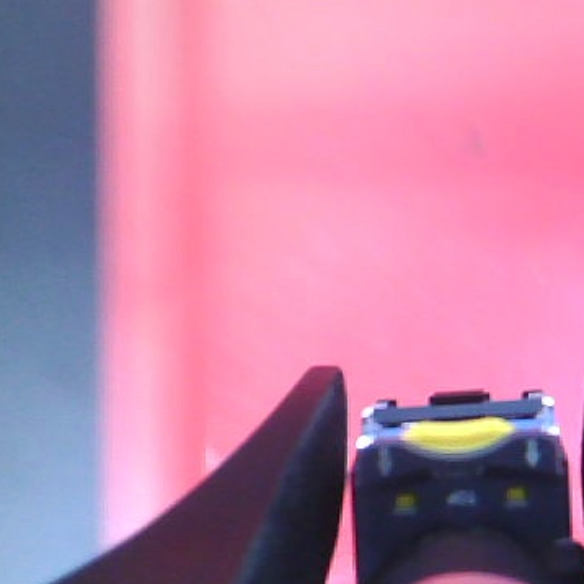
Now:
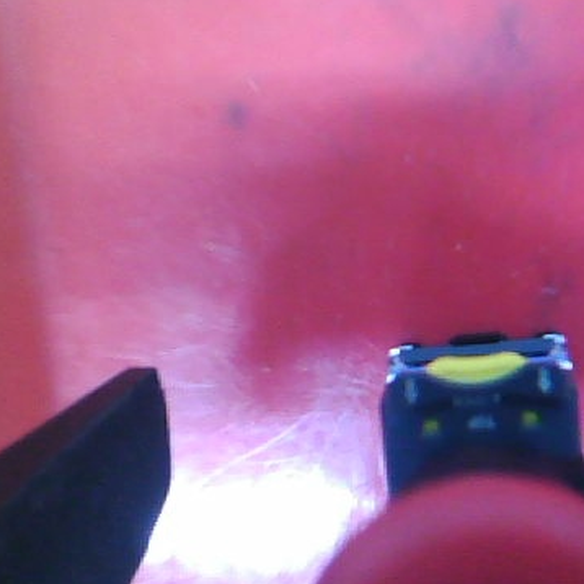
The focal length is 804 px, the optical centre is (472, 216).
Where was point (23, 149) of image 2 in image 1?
[196, 176]
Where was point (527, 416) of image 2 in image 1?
moved
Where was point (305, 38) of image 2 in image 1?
[360, 120]
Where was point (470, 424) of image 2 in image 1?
moved
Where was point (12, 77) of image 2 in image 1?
[193, 136]
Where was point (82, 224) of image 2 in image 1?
[227, 220]
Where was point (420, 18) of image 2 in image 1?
[423, 111]
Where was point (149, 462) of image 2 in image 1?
on the gripper
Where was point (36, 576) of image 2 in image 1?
on the gripper
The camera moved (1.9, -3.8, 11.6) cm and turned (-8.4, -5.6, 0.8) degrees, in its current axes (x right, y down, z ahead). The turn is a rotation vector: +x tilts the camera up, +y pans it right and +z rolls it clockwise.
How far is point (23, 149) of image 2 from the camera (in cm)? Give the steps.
Match in image 1: (196, 176)
Lens distortion: small
With the camera's turn undone = (196, 176) rotated by (8.4, 5.6, -0.8) degrees = (276, 62)
Parallax in x = 276 − 23 = 253 px
Pixels from centre = 276 − 472 = -196 px
Depth = (focal length × move right − pixels from centre × move ahead) ÷ parallax = (804 × 1.9 − (-196) × 11.6) ÷ 253 = (1527.6 − (-2273.6)) ÷ 253 = 3801.2 ÷ 253 = 15.0 cm
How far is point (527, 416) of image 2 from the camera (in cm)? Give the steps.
Match in image 1: it moved, so can't triangulate
Depth ≈ 11.4 cm
